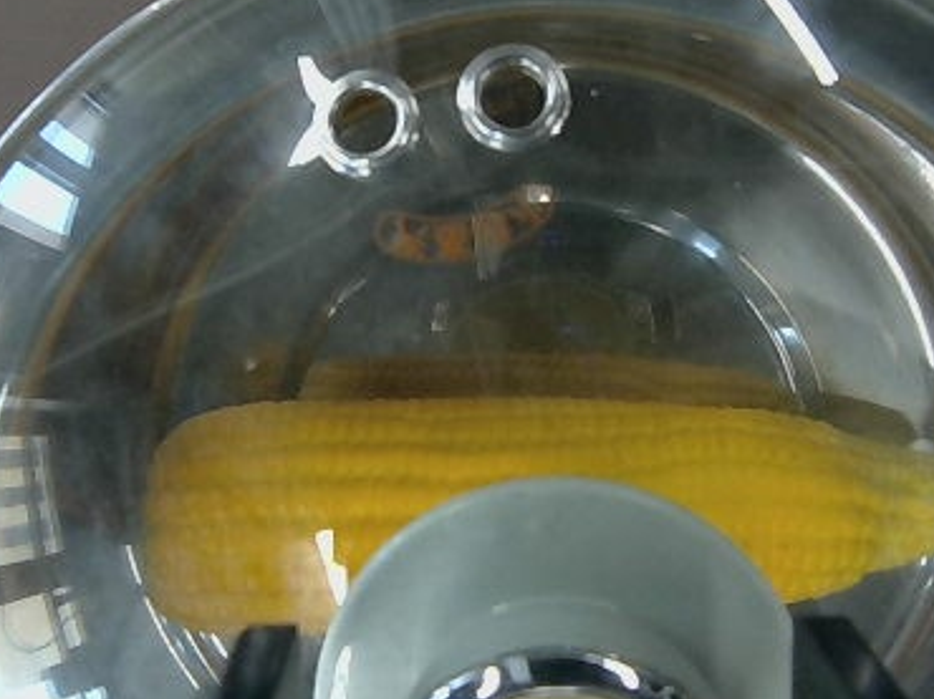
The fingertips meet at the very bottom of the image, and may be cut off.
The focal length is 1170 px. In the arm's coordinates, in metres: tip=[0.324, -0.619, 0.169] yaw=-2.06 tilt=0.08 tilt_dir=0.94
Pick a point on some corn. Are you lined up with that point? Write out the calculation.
Corn: pixel (273, 495)
Where the gripper would land: (543, 673)
Error right in the image ≈ -0.050 m
Error up in the image ≈ 0.009 m
Image right, in the arm's axes = (cos(yaw), sin(yaw)) = (cos(-2.06), sin(-2.06)) = (-0.470, -0.883)
Image up, in the arm's axes = (-sin(yaw), cos(yaw)) = (0.883, -0.470)
Move = error right * image right + error up * image up = -0.050 * (-0.470, -0.883) + 0.009 * (0.883, -0.470) = (0.031, 0.040) m
Goal = tip + move = (0.324, -0.619) + (0.031, 0.040) = (0.355, -0.579) m
Distance to move = sqrt(0.031^2 + 0.040^2) = 0.051 m
Lined up (within 0.02 m)? 0.051 >= 0.02, so no
